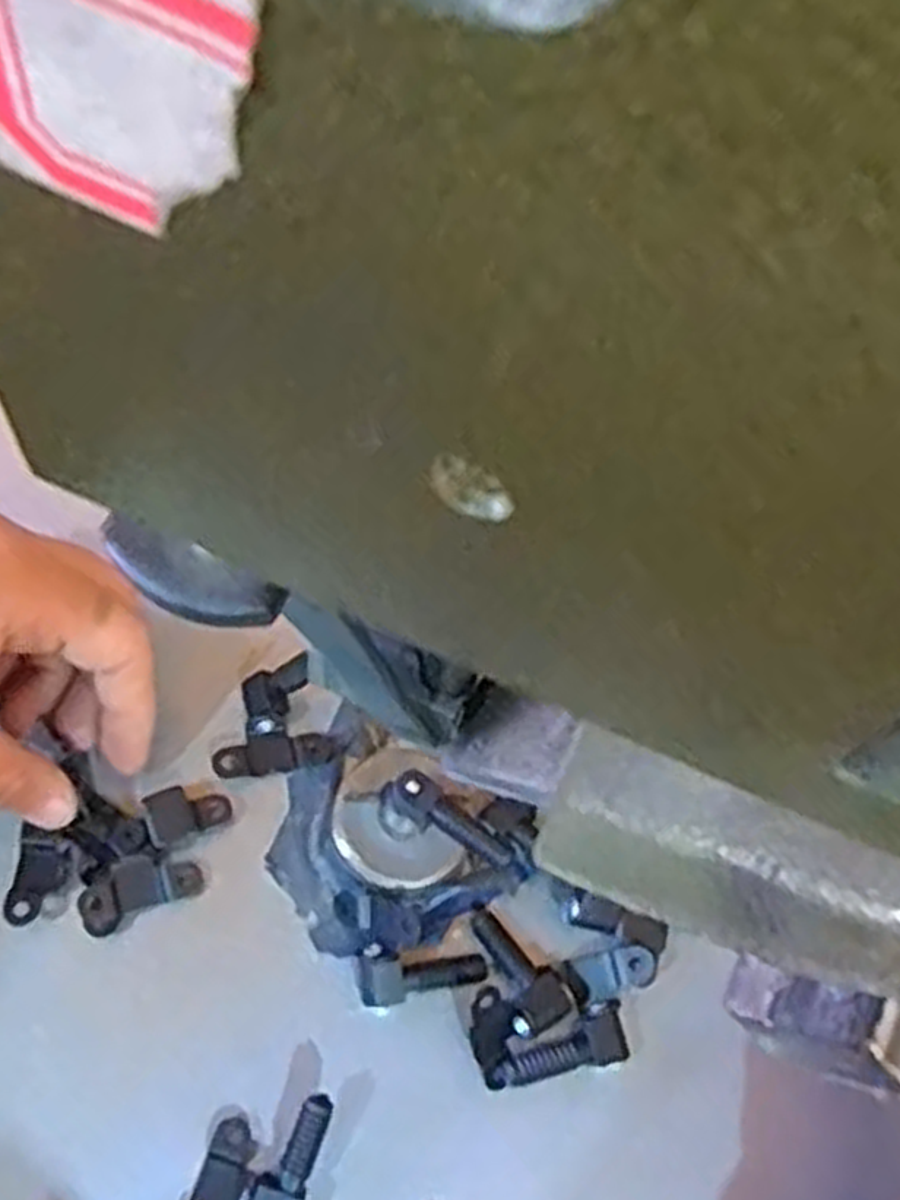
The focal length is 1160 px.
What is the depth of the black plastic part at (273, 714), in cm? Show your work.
Opposite edges: (217, 775), (329, 736)
Physical span ≈ 3.5 cm
Apparent span = √((329 - 217)² + (775 - 736)²) = 119 px
Depth = focal length × physical span / apparent span = 1160 × 3.5 / 119 = 34.1 cm
